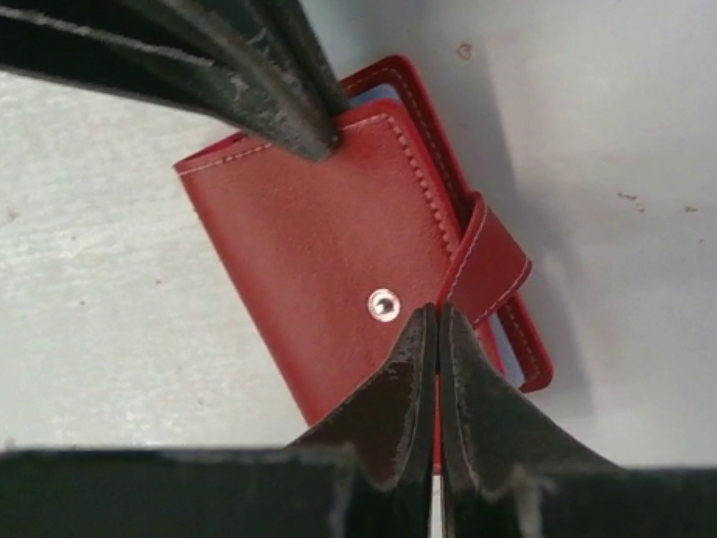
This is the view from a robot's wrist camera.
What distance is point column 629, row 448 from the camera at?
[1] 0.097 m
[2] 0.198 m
2
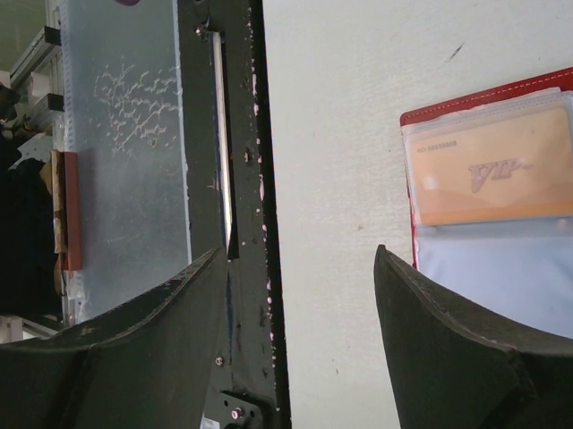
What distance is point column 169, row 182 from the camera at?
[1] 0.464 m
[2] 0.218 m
1
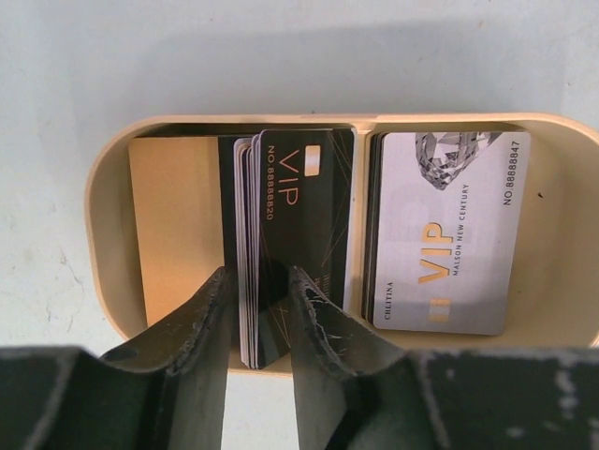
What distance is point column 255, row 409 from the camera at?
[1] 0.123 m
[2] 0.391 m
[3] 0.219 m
3
